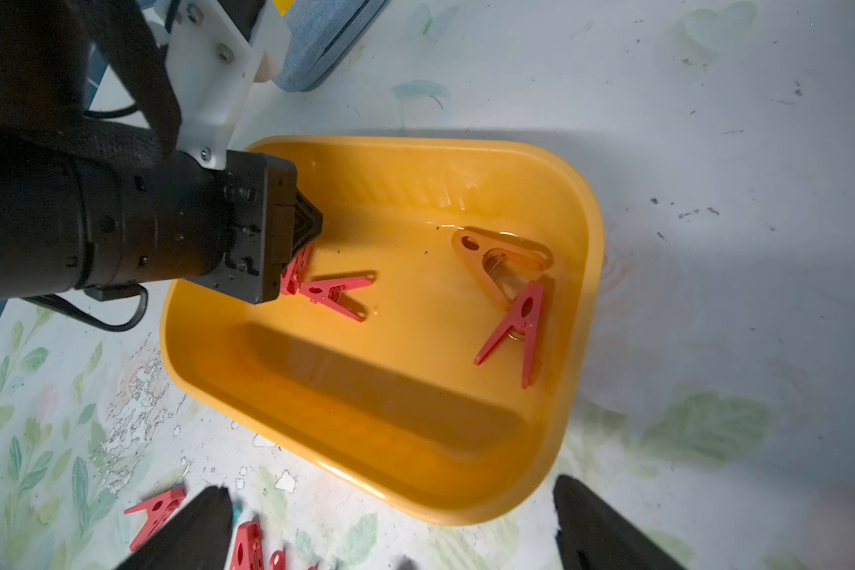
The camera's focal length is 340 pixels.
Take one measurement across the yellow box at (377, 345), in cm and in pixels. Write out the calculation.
True span ≈ 17.1 cm
Endpoints: (314, 464), (487, 141)
Apparent span = √((487 - 314)² + (464 - 141)²) = 366 px
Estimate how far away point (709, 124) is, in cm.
19.3
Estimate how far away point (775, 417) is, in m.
0.154
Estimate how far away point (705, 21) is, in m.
0.207
